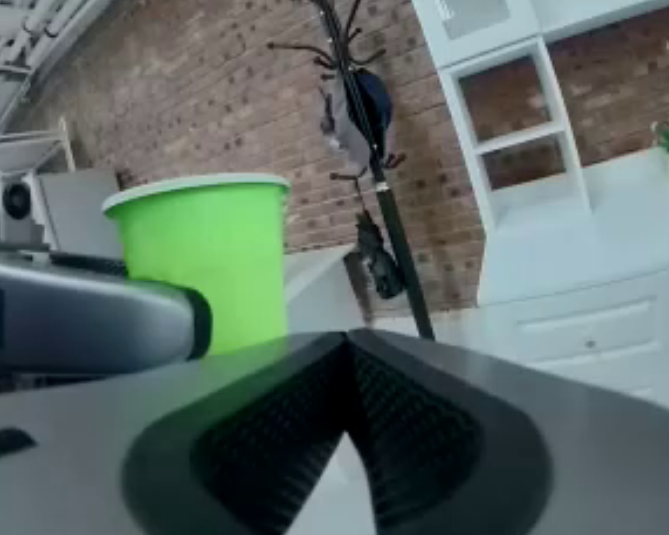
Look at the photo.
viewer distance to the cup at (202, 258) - 105 millimeters
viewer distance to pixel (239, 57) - 1413 millimeters
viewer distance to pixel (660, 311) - 548 millimeters
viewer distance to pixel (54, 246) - 1750 millimeters
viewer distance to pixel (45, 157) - 2480 millimeters
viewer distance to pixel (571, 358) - 665 millimeters
